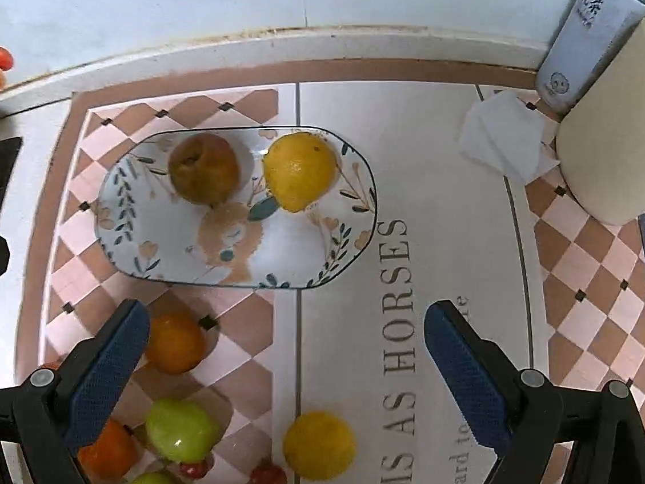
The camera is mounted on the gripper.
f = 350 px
Prompt: In a mirror-image copy of this photo, is the tissue to the right or left of the yellow lemon?
Response: left

Prompt: If you stood in front of the camera looking at it, would the brown fruit at (204,168) be on your left?
Response: no

Prompt: If the tissue were pushed toward the right edge of the photo, would it get horizontally farther from the brown fruit at (204,168)?
Response: yes

